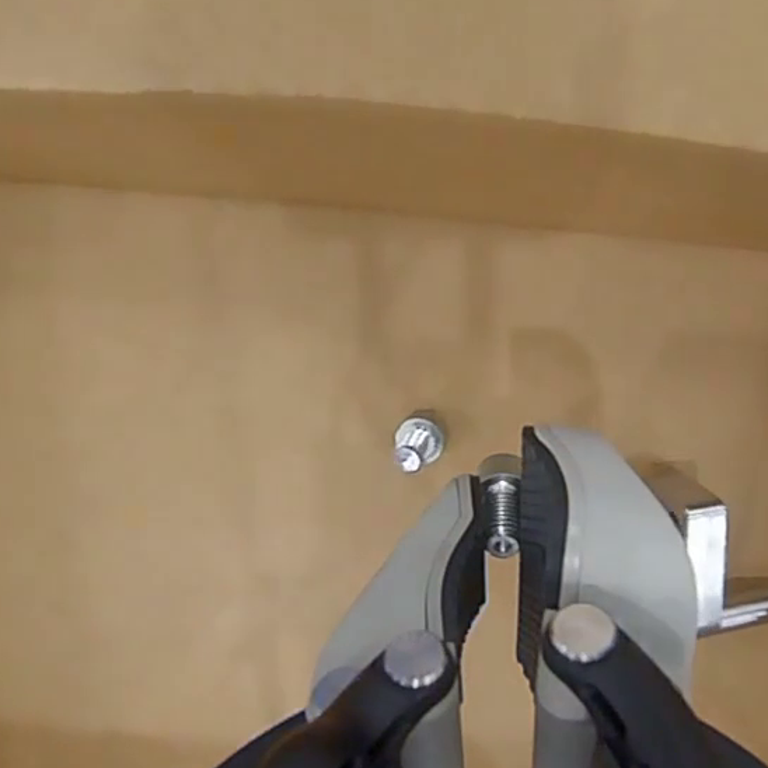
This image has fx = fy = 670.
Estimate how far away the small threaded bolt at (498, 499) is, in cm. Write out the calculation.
True span ≈ 2.0 cm
Edges: (498, 454), (498, 557)
Span in the image = 557 - 454 = 103 px
Distance from the camera = focal length × true span / span in the image = 670 × 2.0 / 103 = 13.0 cm
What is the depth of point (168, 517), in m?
0.181
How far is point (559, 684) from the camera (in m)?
0.089
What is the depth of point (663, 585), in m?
0.103
